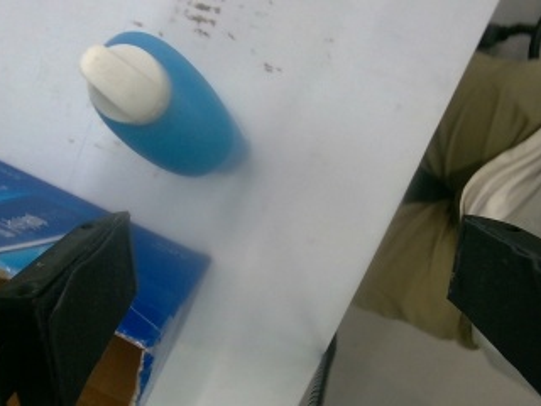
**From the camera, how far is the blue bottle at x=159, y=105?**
The depth is 0.161 m.

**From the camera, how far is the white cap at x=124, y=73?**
The depth is 0.150 m.

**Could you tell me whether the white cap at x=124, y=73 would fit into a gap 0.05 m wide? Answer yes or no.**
yes

